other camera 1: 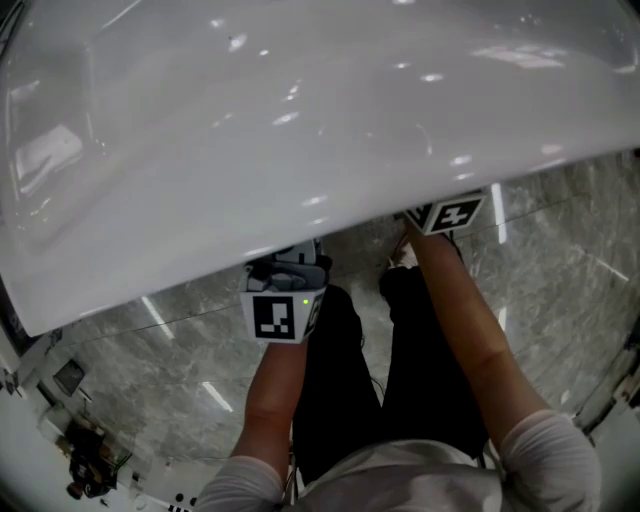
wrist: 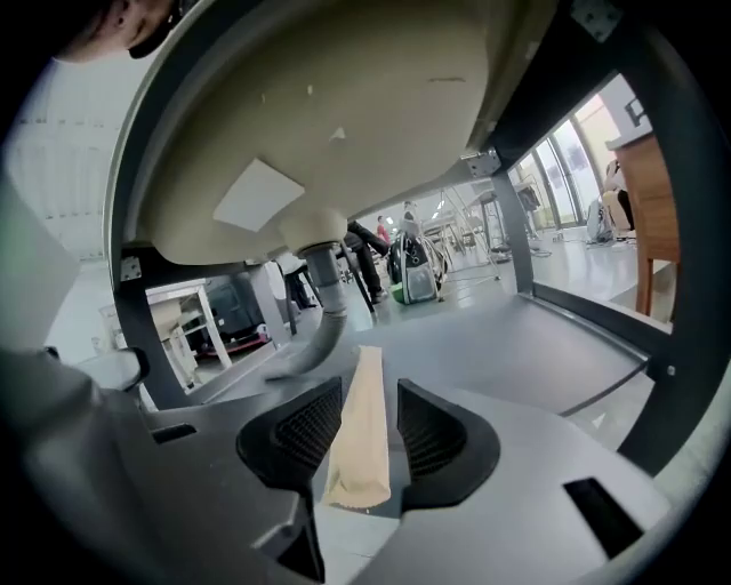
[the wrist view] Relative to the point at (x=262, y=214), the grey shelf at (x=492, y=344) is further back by 0.059m.
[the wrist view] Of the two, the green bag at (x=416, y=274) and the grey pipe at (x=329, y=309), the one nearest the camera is the grey pipe.
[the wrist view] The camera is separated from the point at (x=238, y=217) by 0.131m.
